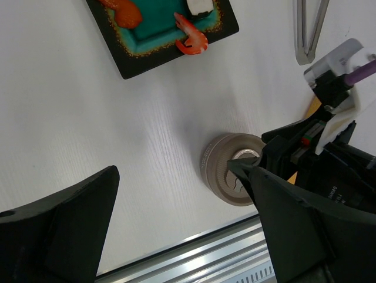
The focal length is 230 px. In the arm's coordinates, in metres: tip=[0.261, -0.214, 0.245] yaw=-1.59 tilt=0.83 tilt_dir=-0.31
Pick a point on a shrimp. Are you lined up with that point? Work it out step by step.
Shrimp: pixel (191, 38)
Where the gripper would land if lowered vertically: (144, 143)
Gap right in the image ~ 0.067 m
Gap up in the image ~ 0.162 m
Image right, in the arm's axes = (cos(yaw), sin(yaw)) = (cos(-1.59), sin(-1.59)) = (-0.019, -1.000)
Image up, in the arm's axes = (-sin(yaw), cos(yaw)) = (1.000, -0.019)
Move = gap right * image right + gap up * image up = 0.067 * (-0.019, -1.000) + 0.162 * (1.000, -0.019) = (0.161, -0.070) m
Target = tip + move = (0.261, -0.214) + (0.161, -0.070) = (0.422, -0.284) m
Distance to move = sqrt(0.161**2 + (-0.070)**2) = 0.176 m
Lined up (within 0.02 m)? 0.176 >= 0.02, so no
